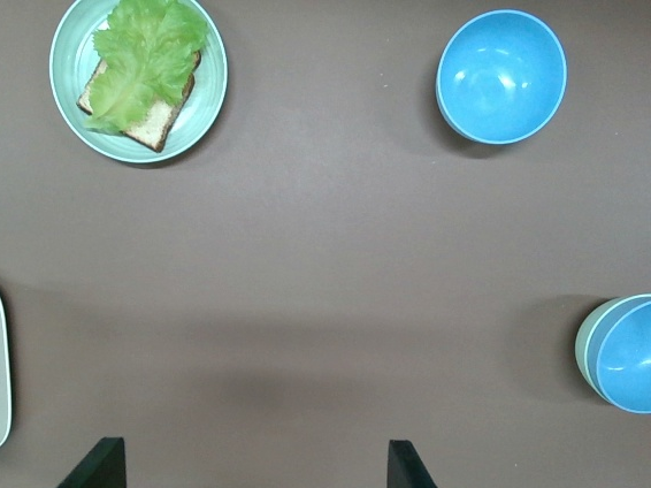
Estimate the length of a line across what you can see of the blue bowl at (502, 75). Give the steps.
True size ≈ 13.1 cm
Edge pixels: (437, 77), (566, 77)
Apparent size = 566 - 437 = 129 px
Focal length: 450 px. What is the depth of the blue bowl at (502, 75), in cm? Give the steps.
Depth = focal length · true size / apparent size = 450 · 13.1 / 129 = 45.7 cm
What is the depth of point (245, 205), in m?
0.534
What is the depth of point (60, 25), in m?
0.498
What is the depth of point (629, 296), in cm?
53.6
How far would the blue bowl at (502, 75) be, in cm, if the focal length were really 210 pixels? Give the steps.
Depth = focal length · true size / apparent size = 210 · 13.1 / 129 = 21.3 cm
